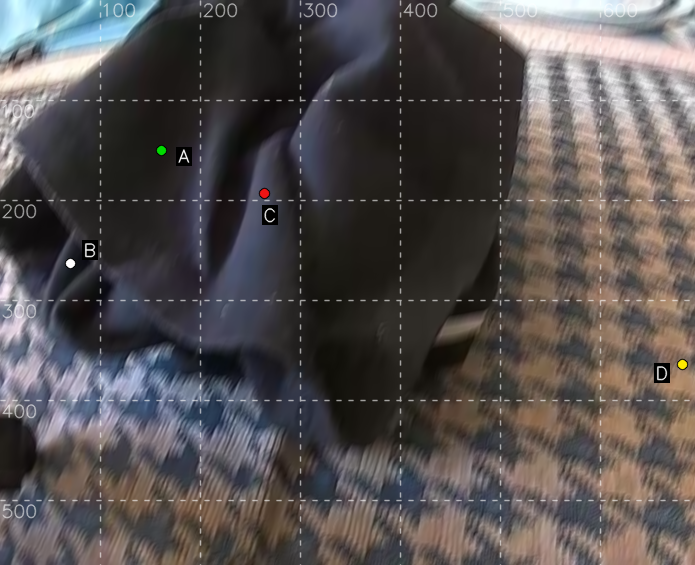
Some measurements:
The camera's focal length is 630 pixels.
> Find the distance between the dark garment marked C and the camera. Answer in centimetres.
16.6
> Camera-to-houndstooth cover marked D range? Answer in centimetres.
19.3
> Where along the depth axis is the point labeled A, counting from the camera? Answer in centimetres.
18.3
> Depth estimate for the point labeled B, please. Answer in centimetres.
18.6
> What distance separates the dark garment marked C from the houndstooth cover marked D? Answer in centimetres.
14.6
